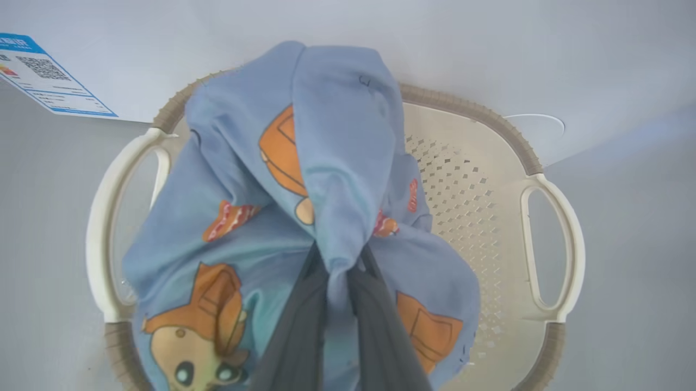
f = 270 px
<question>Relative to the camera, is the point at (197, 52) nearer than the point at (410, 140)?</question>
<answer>yep</answer>
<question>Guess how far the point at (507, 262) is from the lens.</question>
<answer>approx. 232 mm</answer>
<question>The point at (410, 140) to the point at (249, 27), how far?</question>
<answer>approx. 167 mm</answer>
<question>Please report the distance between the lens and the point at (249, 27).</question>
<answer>approx. 167 mm</answer>
